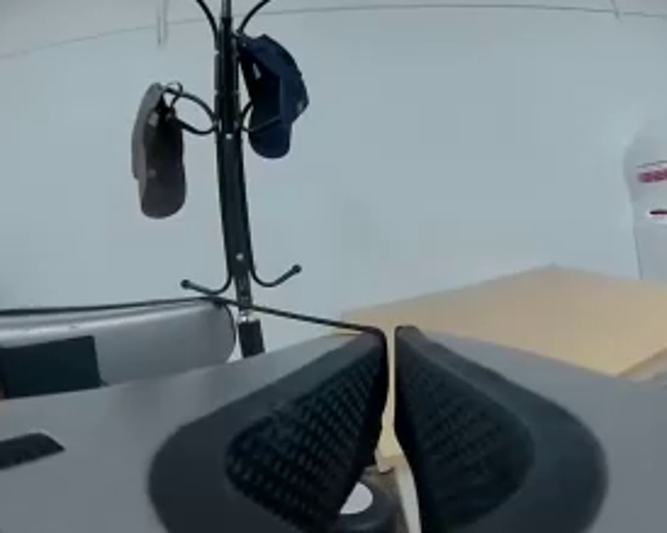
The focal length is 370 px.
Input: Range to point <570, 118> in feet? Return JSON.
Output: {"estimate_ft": 5.5}
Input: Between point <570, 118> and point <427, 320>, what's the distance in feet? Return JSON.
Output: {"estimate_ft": 4.7}
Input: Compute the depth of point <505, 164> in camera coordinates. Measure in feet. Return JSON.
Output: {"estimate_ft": 5.5}
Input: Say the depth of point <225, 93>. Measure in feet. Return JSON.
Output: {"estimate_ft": 2.4}
